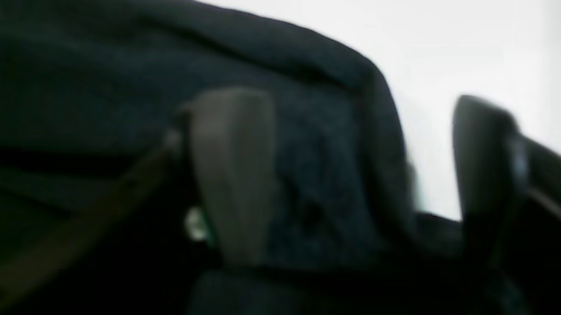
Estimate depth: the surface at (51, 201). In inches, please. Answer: ~6.7 in
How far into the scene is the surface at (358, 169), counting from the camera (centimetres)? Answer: ~14.2 cm
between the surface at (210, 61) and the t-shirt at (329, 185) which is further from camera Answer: the surface at (210, 61)
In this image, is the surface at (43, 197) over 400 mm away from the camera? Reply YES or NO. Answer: NO
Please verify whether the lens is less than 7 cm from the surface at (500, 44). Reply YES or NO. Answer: NO
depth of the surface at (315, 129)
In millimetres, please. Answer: ~148 mm
